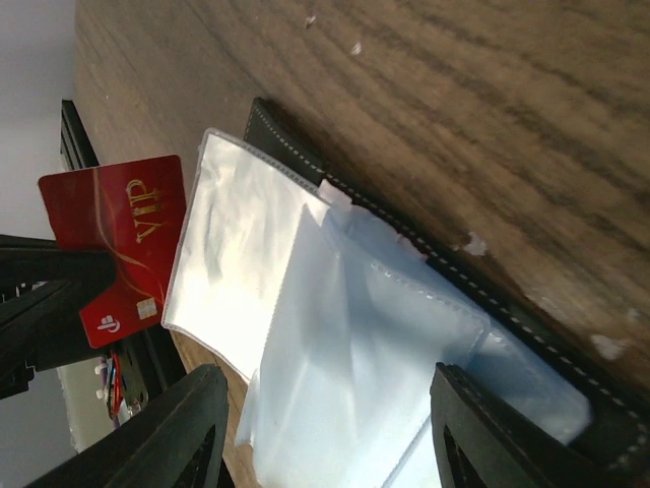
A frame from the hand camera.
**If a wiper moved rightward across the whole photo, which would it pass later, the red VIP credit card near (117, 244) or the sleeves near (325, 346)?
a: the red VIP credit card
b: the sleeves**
b

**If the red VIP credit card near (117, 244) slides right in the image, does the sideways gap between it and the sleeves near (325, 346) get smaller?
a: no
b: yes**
b

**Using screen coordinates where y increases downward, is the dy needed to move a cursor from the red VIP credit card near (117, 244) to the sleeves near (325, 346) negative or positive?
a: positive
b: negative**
a

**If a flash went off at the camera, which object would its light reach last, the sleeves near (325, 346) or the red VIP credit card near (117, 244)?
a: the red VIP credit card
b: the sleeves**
a

